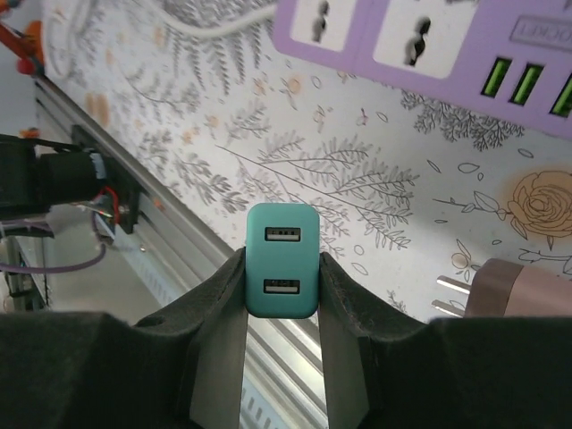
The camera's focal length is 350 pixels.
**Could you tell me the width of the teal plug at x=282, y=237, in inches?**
1.0in

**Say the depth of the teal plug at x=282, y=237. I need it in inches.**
4.8in

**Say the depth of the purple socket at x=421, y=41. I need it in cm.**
13.2cm

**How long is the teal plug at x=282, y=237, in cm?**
3.9cm

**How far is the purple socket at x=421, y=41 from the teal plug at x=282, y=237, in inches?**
3.6in

